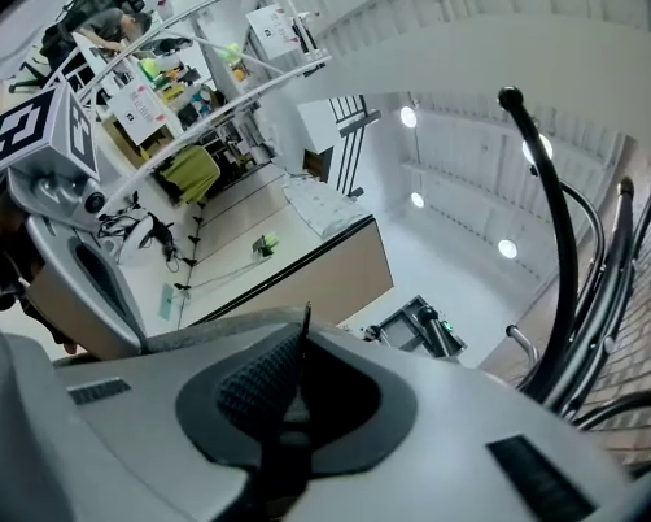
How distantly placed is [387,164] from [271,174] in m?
3.439

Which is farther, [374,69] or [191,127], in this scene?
[374,69]

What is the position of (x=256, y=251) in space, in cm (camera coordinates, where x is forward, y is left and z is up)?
(149.3, 54.8, 7.0)

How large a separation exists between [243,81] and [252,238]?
50.74 inches

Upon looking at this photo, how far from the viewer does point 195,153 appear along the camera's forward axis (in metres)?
1.838

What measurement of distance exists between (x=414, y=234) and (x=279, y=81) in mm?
5417

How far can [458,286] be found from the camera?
13.979ft

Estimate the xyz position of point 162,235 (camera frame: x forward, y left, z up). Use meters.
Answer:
(1.533, 1.575, 0.200)

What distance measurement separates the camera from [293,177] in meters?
2.304

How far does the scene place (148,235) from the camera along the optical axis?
110.0 cm

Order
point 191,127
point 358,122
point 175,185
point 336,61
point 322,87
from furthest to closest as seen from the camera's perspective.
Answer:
point 358,122
point 175,185
point 322,87
point 336,61
point 191,127

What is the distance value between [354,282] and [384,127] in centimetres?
444.0

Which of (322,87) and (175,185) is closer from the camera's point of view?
(322,87)

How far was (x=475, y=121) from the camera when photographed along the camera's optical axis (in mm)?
2764

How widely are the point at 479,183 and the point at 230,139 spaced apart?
17.865ft

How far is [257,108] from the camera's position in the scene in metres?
2.830

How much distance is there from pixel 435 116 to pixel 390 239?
11.088ft

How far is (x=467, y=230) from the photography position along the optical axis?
4.768 metres

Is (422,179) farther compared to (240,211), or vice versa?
(422,179)

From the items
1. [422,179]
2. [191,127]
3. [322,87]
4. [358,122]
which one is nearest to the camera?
[191,127]

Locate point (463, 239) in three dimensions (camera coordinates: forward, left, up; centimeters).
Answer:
(468.9, -368.6, 46.9)

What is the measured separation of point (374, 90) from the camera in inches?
47.23

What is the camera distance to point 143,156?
2.508 ft
